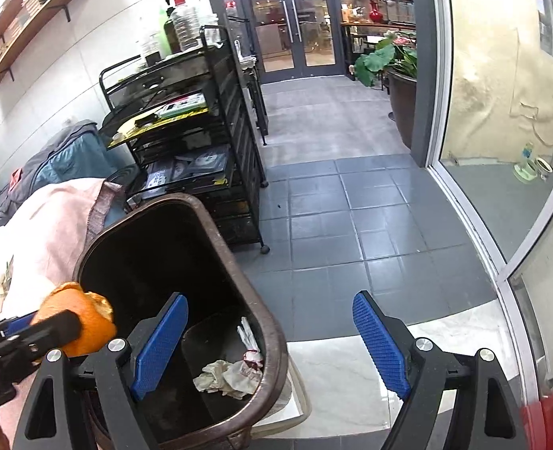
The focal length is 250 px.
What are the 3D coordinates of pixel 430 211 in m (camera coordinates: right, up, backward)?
(0.748, 0.071, -1.027)

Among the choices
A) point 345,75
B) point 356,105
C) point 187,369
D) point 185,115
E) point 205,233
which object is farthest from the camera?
point 345,75

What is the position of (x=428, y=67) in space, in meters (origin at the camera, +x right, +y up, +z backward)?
(0.748, 0.779, -0.847)

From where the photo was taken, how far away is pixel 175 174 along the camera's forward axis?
73.0cm

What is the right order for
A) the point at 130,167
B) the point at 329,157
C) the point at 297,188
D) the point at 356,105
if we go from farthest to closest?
the point at 356,105 > the point at 329,157 > the point at 297,188 > the point at 130,167

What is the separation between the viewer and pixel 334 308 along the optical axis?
0.821 m

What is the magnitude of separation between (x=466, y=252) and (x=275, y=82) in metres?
3.830

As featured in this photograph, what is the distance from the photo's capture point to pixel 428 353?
62 mm

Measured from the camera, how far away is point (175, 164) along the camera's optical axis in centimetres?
74.7

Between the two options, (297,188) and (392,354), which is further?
(297,188)

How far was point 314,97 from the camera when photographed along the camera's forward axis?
2770 mm

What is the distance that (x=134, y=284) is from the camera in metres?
0.345

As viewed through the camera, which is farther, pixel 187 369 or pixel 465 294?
pixel 465 294

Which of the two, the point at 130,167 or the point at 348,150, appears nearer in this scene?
the point at 130,167

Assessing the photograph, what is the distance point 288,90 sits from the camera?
123.57 inches

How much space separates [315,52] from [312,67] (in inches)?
11.13

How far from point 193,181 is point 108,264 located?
1.461 ft

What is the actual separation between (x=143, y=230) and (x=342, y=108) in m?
2.577

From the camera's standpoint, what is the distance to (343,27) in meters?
2.769

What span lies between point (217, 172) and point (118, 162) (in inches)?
32.92

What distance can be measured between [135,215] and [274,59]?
417.2cm

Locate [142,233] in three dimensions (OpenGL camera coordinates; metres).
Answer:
(-0.195, -0.011, -0.319)

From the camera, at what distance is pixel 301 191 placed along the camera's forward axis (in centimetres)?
130.4
